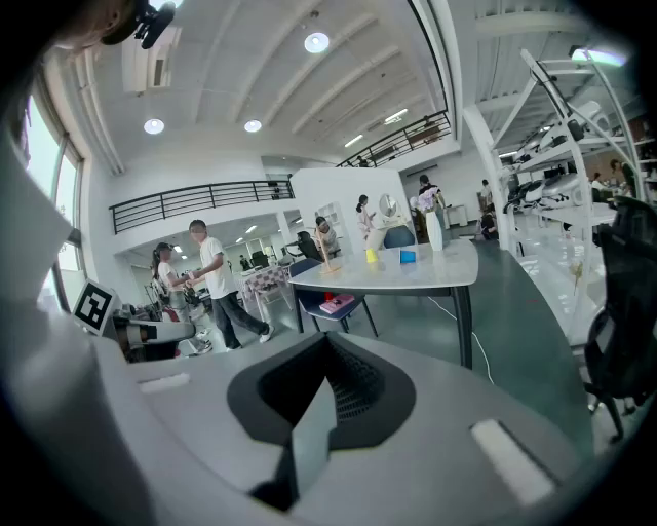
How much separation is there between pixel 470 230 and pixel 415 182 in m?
2.547

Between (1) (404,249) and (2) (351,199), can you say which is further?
(2) (351,199)

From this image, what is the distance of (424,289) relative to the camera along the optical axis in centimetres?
48.9

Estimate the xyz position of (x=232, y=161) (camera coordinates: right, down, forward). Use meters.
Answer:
(-3.419, -3.361, 4.508)

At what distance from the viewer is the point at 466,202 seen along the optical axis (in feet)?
13.118

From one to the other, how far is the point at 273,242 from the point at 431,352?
8.957 m

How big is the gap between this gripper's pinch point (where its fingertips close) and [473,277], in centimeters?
51.2

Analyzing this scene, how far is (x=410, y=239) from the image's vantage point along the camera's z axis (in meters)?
2.003

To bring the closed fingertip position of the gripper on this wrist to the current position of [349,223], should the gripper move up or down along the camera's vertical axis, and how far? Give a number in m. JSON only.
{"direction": "up", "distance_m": 1.073}

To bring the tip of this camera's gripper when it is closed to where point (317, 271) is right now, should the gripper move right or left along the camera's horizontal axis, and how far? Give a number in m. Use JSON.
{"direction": "left", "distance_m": 0.081}

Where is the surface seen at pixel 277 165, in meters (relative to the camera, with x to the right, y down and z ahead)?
(-2.354, -4.161, 6.382)

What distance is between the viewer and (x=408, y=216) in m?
3.495

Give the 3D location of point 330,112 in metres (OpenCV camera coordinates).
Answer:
(0.043, -6.288, 5.365)

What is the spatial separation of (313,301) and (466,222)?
5.784 meters

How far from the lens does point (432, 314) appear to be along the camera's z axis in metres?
1.291

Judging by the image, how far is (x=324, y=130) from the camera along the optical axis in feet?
21.205

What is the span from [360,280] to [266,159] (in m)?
7.318

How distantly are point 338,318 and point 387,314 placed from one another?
840 mm

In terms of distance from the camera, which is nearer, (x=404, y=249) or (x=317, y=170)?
(x=404, y=249)

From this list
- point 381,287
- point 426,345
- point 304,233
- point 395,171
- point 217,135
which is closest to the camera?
point 381,287

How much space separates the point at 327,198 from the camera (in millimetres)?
4933

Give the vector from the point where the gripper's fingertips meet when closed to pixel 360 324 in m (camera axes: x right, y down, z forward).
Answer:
(0.346, 0.667, 1.462)

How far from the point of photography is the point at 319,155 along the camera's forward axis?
23.966 ft

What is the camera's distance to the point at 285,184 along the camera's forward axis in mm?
6164

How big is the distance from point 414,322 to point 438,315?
24.7 centimetres

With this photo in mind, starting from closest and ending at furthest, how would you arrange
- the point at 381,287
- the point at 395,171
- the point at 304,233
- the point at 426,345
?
the point at 381,287 → the point at 426,345 → the point at 304,233 → the point at 395,171

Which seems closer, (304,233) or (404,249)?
(404,249)
